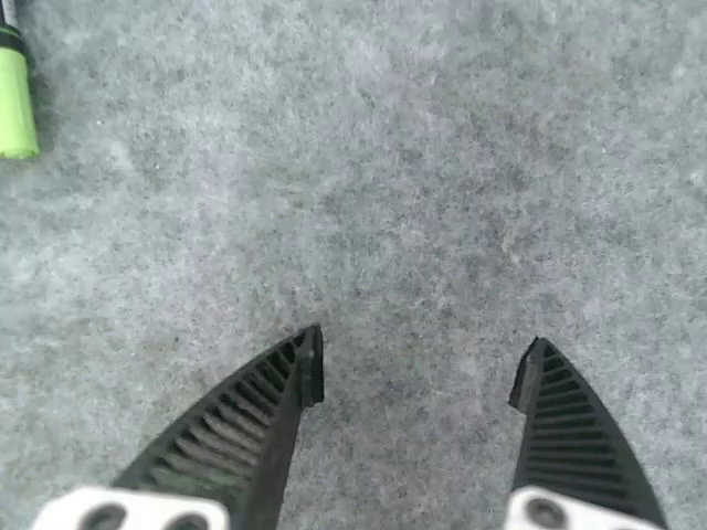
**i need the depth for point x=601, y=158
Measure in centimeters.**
It's roughly 15.3 cm from the lens.

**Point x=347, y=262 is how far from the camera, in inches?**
5.5 in, roughly.

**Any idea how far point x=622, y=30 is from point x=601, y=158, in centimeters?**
roughly 4.2 cm

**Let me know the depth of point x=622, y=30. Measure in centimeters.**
I'd estimate 15.7 cm.

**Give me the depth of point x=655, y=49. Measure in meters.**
Estimated at 0.158 m.

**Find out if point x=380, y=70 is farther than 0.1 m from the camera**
yes

